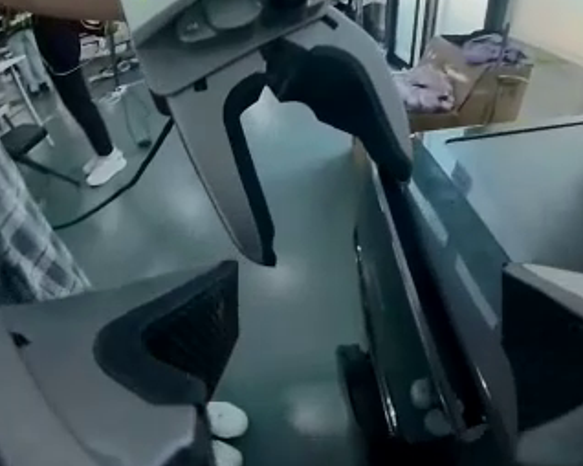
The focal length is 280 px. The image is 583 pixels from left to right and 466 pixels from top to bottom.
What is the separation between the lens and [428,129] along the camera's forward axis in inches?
38.51

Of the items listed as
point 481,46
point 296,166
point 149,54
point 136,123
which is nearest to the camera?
point 149,54

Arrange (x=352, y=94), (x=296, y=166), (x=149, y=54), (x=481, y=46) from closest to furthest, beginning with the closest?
(x=149, y=54)
(x=352, y=94)
(x=481, y=46)
(x=296, y=166)

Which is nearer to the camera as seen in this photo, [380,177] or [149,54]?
[149,54]

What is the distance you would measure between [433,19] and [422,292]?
2519 mm

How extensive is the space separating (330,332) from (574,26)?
1.698 meters

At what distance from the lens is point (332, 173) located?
1.539 m

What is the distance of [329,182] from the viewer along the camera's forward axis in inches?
59.18

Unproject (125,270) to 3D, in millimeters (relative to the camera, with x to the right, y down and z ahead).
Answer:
(-798, 214, 1370)

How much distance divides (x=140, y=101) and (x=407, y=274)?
2.941 metres

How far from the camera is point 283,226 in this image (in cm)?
137.8

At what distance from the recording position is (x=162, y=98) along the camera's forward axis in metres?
0.124

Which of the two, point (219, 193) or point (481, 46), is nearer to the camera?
point (219, 193)

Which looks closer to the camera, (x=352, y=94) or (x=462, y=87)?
(x=352, y=94)

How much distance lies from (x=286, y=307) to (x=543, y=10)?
1847mm

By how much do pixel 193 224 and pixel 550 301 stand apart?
153.6 cm

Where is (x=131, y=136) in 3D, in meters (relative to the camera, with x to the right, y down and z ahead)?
(-1.275, -0.652, 2.034)

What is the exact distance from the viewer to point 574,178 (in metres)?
0.107

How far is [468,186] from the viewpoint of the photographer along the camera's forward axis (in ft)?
0.438

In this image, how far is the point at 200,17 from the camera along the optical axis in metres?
0.107

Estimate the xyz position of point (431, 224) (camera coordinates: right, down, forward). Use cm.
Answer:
(8.0, -0.1, 14.9)

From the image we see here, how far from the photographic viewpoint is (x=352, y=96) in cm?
15.6

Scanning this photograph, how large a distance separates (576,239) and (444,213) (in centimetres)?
7.6
